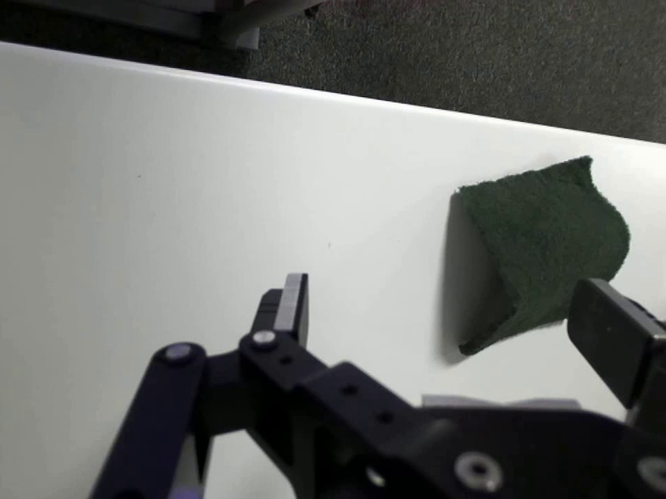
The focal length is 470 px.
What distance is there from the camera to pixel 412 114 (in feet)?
0.894

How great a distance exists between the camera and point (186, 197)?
222 millimetres

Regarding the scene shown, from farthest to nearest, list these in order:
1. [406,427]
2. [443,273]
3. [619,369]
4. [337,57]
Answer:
[337,57] → [443,273] → [619,369] → [406,427]

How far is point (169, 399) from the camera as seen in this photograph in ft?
0.310

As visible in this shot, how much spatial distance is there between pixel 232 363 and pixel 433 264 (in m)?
0.213

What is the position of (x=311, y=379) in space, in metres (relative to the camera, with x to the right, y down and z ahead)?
(-0.004, 0.026, 0.096)

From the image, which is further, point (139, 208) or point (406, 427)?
point (139, 208)

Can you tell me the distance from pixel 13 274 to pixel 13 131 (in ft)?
0.192

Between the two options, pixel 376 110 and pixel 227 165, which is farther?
pixel 376 110

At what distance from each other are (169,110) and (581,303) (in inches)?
7.18

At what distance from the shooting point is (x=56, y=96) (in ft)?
0.618

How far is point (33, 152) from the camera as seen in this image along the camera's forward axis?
190 millimetres

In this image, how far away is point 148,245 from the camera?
0.220 metres

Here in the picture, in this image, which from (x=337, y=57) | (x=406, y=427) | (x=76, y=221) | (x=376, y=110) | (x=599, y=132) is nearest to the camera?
(x=406, y=427)

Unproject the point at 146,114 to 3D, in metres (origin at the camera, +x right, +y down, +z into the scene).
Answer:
(-0.081, -0.059, 0.206)

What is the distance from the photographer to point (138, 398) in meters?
0.094

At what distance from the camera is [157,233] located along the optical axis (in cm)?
22.1

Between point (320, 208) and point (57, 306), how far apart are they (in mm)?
134

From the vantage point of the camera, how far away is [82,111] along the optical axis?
0.636 ft

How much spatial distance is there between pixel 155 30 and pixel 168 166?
2.769 ft

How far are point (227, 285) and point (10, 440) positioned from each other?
0.117 meters

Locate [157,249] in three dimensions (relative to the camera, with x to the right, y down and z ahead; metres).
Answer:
(-0.082, 0.000, 0.222)

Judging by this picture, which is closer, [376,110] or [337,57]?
[376,110]
